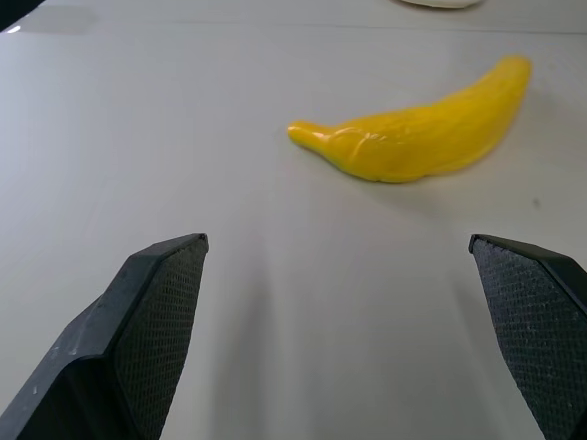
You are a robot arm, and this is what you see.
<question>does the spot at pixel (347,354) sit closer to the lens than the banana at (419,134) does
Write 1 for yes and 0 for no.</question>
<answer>1</answer>
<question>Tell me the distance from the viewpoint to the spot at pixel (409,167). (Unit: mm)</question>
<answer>~176 mm</answer>
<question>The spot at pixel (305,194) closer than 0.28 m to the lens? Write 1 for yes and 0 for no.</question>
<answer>1</answer>
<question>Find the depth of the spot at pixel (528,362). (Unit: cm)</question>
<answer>~7.4 cm</answer>
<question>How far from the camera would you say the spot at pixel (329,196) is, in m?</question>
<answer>~0.178 m</answer>
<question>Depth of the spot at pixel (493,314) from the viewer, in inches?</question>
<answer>~3.6 in</answer>
